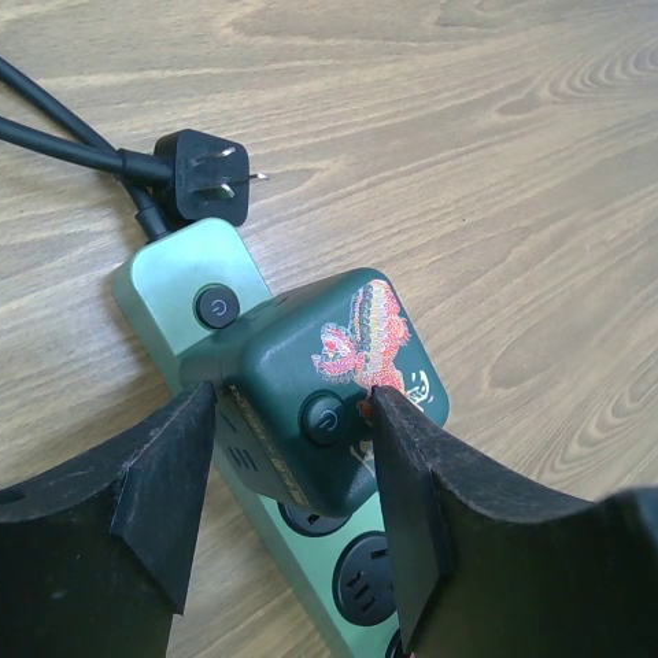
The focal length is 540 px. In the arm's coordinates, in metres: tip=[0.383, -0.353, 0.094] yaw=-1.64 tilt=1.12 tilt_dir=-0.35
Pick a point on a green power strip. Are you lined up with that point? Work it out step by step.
Green power strip: pixel (158, 284)
Going straight down, the gripper lands at: (291, 395)
Offset right in the image ~ -0.027 m
Offset up in the image ~ 0.040 m
Image right, in the arm's axes = (cos(yaw), sin(yaw)) = (cos(-1.64), sin(-1.64)) = (-0.069, -0.998)
Image up, in the arm's axes = (-sin(yaw), cos(yaw)) = (0.998, -0.069)
Move = offset right * image right + offset up * image up = -0.027 * (-0.069, -0.998) + 0.040 * (0.998, -0.069) = (0.042, 0.024) m
Target = tip + move = (0.383, -0.353) + (0.042, 0.024) = (0.425, -0.329) m
Distance to move = sqrt(0.042**2 + 0.024**2) = 0.048 m
Lined up (within 0.02 m)? 0.048 >= 0.02, so no
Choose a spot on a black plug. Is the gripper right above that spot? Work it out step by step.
Black plug: pixel (209, 184)
Going straight down, the gripper lands at: (291, 395)
Offset right in the image ~ -0.009 m
Offset up in the image ~ 0.081 m
Image right, in the arm's axes = (cos(yaw), sin(yaw)) = (cos(-1.64), sin(-1.64)) = (-0.069, -0.998)
Image up, in the arm's axes = (-sin(yaw), cos(yaw)) = (0.998, -0.069)
Move = offset right * image right + offset up * image up = -0.009 * (-0.069, -0.998) + 0.081 * (0.998, -0.069) = (0.081, 0.003) m
Target = tip + move = (0.383, -0.353) + (0.081, 0.003) = (0.464, -0.350) m
Distance to move = sqrt(0.081**2 + 0.003**2) = 0.081 m
Lined up (within 0.02 m)? 0.081 >= 0.02, so no
